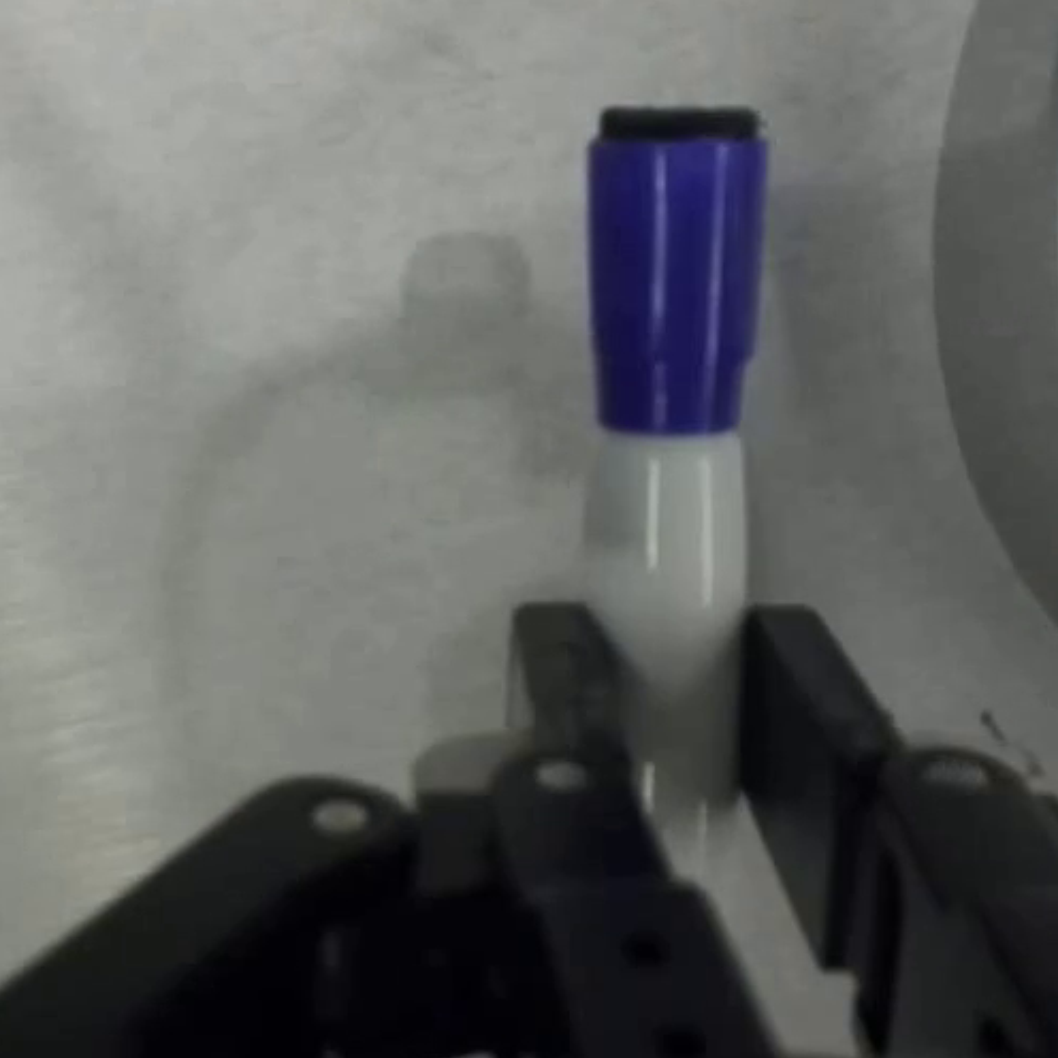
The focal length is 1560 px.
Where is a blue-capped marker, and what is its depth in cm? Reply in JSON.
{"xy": [672, 178], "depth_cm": 15.7}
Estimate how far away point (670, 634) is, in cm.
17.3
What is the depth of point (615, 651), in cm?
17.7
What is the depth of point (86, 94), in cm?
22.4
